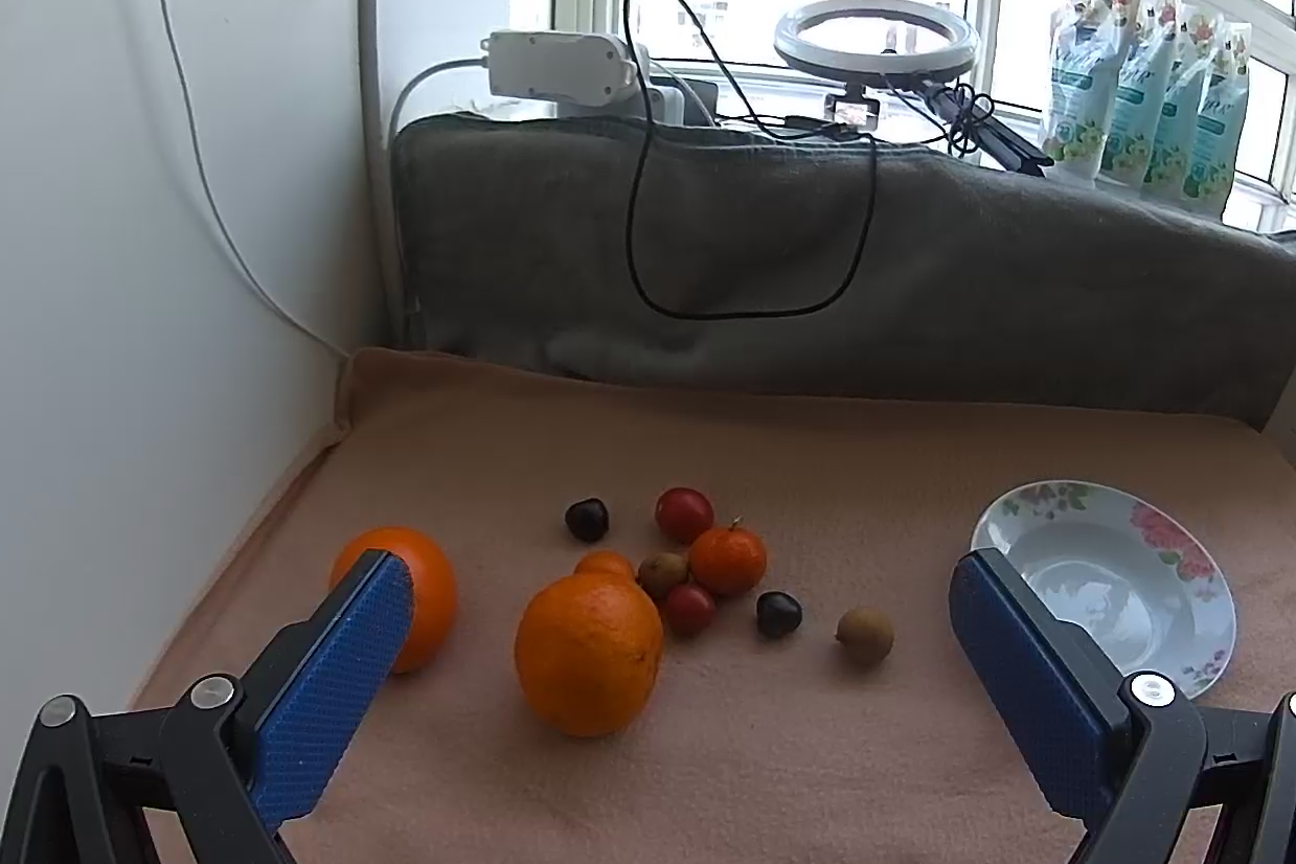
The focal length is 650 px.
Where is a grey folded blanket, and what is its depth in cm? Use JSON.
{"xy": [905, 270], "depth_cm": 41.7}
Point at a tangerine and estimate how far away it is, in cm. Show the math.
Location: (729, 560)
Edges: (687, 575), (765, 548)
Apparent size = sqrt((765 - 687)**2 + (575 - 548)**2) = 83 px
Real size ~ 4.3 cm
Depth = focal length * real size / apparent size = 650 * 4.3 / 83 = 33.7 cm
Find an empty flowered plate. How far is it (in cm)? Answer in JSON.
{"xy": [1156, 594], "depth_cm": 30.1}
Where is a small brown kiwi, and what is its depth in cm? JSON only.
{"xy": [865, 636], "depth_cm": 28.5}
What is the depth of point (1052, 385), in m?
0.46
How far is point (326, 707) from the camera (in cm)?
7.3
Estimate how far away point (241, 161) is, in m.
0.29
